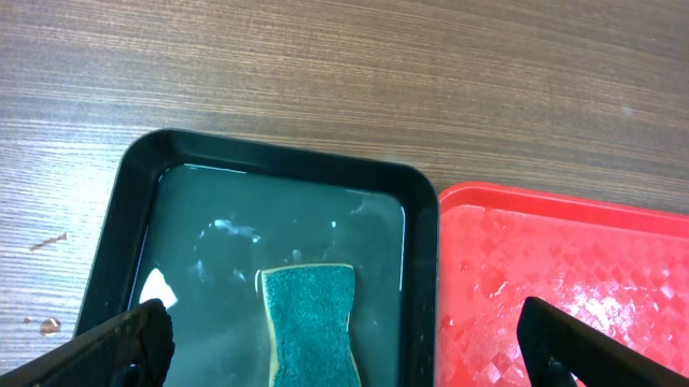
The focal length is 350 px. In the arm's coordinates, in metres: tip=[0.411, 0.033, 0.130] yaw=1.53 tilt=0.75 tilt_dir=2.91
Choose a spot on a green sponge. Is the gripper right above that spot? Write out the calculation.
Green sponge: pixel (309, 289)
Going straight down, the gripper lands at: (310, 305)
Error right in the picture ≈ 0.000 m
Error up in the picture ≈ 0.008 m
Picture right, in the arm's axes = (cos(yaw), sin(yaw)) = (cos(1.53), sin(1.53)) = (0.041, 0.999)
Picture up, in the arm's axes = (-sin(yaw), cos(yaw)) = (-0.999, 0.041)
Move = error right × picture right + error up × picture up = 0.000 × (0.041, 0.999) + 0.008 × (-0.999, 0.041) = (-0.008, 0.000) m
Target = tip + move = (0.411, 0.033) + (-0.008, 0.000) = (0.403, 0.033) m
Length of the move = √((-0.008)² + 0.000²) = 0.008 m
Lined up (within 0.02 m)? 0.008 < 0.02, so yes
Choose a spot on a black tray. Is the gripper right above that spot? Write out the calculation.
Black tray: pixel (168, 148)
Going straight down, the gripper lands at: (310, 305)
Error right in the picture ≈ -0.090 m
Error up in the picture ≈ 0.090 m
Picture right, in the arm's axes = (cos(yaw), sin(yaw)) = (cos(1.53), sin(1.53)) = (0.041, 0.999)
Picture up, in the arm's axes = (-sin(yaw), cos(yaw)) = (-0.999, 0.041)
Move = error right × picture right + error up × picture up = -0.090 × (0.041, 0.999) + 0.090 × (-0.999, 0.041) = (-0.094, -0.086) m
Target = tip + move = (0.411, 0.033) + (-0.094, -0.086) = (0.317, -0.053) m
Length of the move = √((-0.094)² + (-0.086)²) = 0.127 m
Lined up (within 0.02 m)? 0.127 ≥ 0.02, so no
